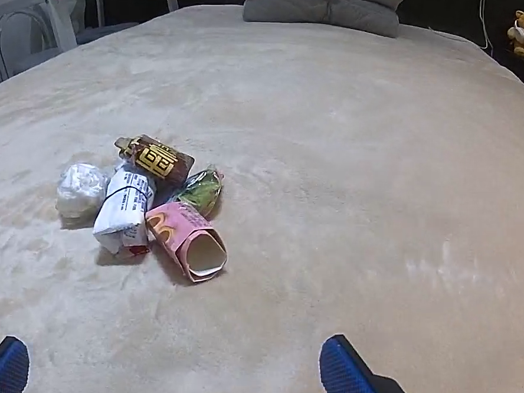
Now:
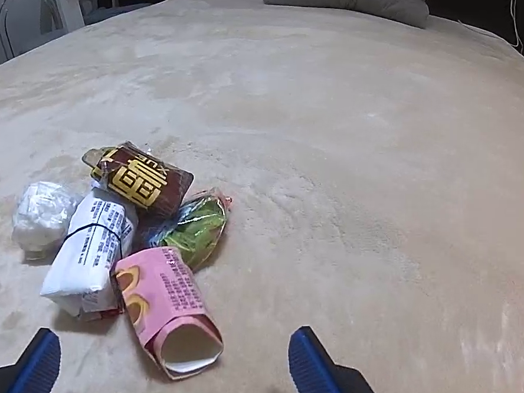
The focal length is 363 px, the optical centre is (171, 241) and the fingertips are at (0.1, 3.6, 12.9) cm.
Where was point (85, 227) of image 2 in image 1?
[121, 189]
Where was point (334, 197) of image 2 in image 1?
[302, 172]
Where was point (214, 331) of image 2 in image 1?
[221, 244]
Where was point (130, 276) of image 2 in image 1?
[157, 218]
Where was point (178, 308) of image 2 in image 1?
[196, 226]
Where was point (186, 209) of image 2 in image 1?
[191, 180]
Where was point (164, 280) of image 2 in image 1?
[183, 216]
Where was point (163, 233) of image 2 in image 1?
[176, 195]
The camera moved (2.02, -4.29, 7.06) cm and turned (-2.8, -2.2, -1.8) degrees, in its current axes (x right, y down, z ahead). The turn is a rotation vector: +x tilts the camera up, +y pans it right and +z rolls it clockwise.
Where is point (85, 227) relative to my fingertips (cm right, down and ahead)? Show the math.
In image 1: (121, 189)
Lens distortion: small
With the camera's turn undone = (121, 189) rotated by (2.8, 2.2, 1.8) degrees = (137, 170)
Disparity in y = 170 − 227 = -57 px
Pixels from centre = 170 − 241 = -71 px
Depth = (focal length × move down − pixels from centre × move ahead) ÷ disparity = (363 × (-4.29) − (-71) × 7.06) ÷ (-57) = (-1557.27 − (-501.26)) ÷ (-57) = -1056.01 ÷ (-57) = 18.5 cm
Right of the camera = (x − centre x) × depth ÷ focal length = (85 − 171) × 18.5 ÷ 363 = -4.4 cm
Down from the camera = (y − centre y) × depth ÷ focal length = (227 − 241) × 18.5 ÷ 363 = -0.7 cm
Offset = (right, down, depth) − fingertips = (-4.4, -0.7, 18.5) − (0.1, 3.6, 12.9) = (-4.5, -4.3, 5.6) cm
Between the fingers? no
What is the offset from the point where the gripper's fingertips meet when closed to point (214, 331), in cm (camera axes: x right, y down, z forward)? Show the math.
In image 1: (221, 244)
Lens distortion: small
With the camera's turn undone = (221, 244) rotated by (2.8, 2.2, 1.8) degrees = (235, 228)
Disparity in y = 228 − 331 = -103 px
Pixels from centre = 228 − 241 = -13 px
Depth = (focal length × move down − pixels from centre × move ahead) ÷ disparity = (363 × (-4.29) − (-13) × 7.06) ÷ (-103) = (-1557.27 − (-91.78)) ÷ (-103) = -1465.49 ÷ (-103) = 14.2 cm
Right of the camera = (x − centre x) × depth ÷ focal length = (214 − 171) × 14.2 ÷ 363 = 1.7 cm
Down from the camera = (y − centre y) × depth ÷ focal length = (331 − 241) × 14.2 ÷ 363 = 3.5 cm
Offset = (right, down, depth) − fingertips = (1.7, 3.5, 14.2) − (0.1, 3.6, 12.9) = (1.6, -0.1, 1.3) cm
Between the fingers? maybe
